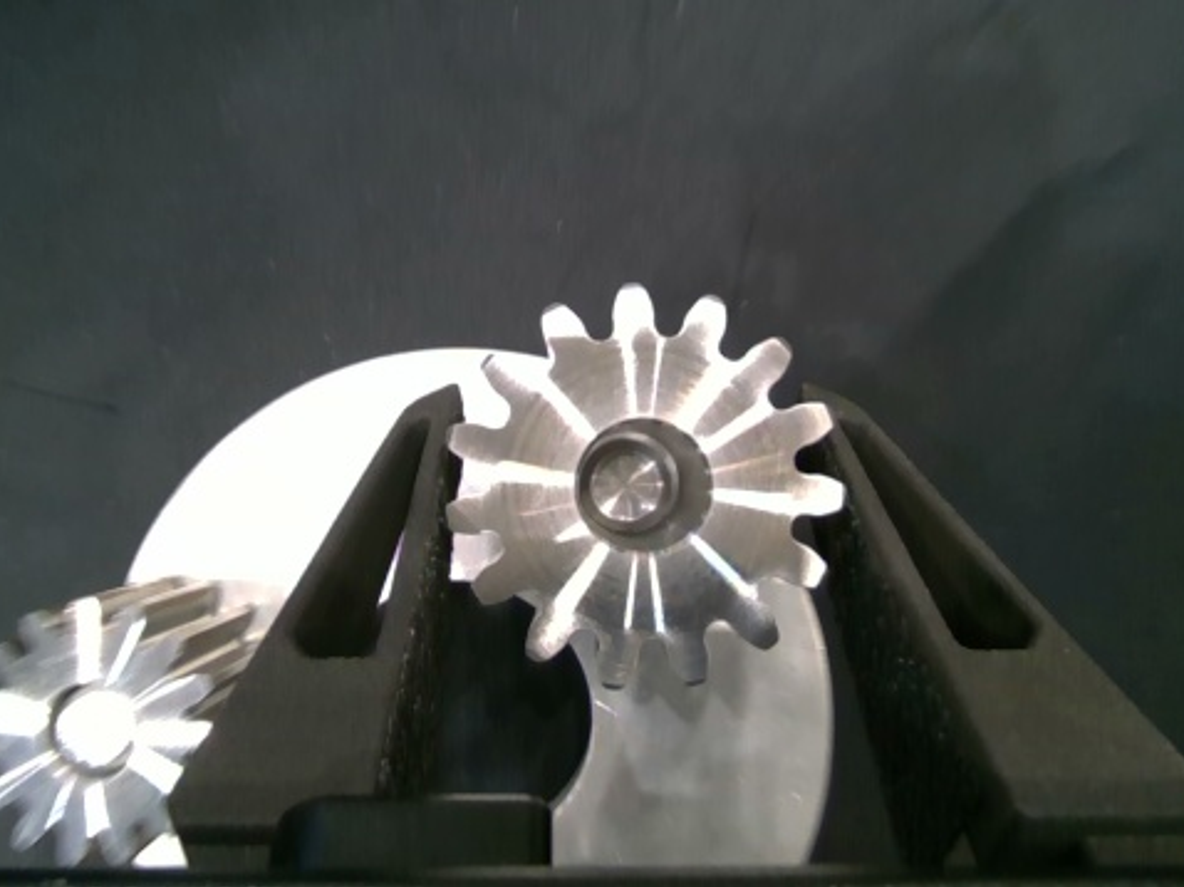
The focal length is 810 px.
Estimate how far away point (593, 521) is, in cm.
9.5
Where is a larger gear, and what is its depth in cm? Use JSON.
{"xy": [637, 494], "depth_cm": 9.7}
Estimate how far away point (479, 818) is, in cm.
6.1
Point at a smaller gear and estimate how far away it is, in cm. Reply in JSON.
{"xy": [115, 672], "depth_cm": 12.2}
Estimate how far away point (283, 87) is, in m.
0.159
